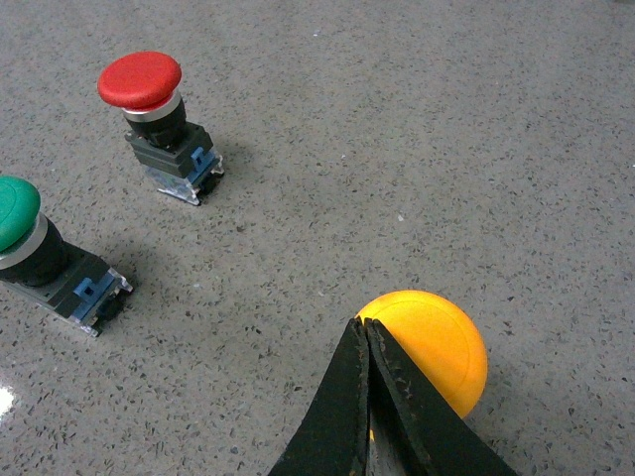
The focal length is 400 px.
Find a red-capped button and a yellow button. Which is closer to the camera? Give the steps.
Red-capped button: at (140, 81), depth ≈ 18.1 cm
Yellow button: at (435, 332), depth ≈ 10.8 cm
Depths: 10.8 < 18.1
Answer: yellow button
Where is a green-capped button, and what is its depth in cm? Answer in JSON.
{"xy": [18, 195], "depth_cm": 14.4}
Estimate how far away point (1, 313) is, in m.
0.21
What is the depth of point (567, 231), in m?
0.22
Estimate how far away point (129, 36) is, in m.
0.36
